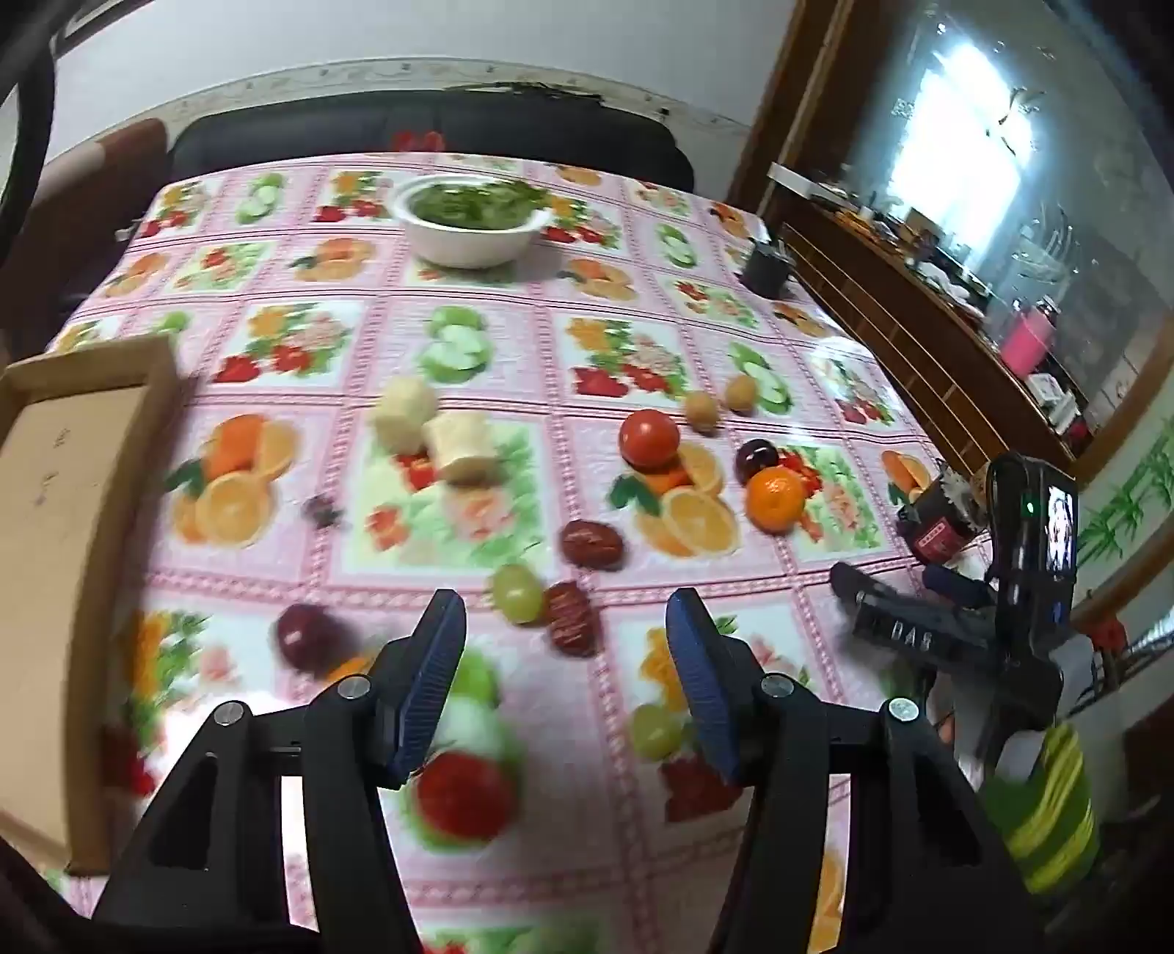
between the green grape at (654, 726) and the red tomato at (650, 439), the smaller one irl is the green grape.
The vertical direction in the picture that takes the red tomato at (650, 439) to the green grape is down.
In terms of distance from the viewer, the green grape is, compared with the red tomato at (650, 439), closer.
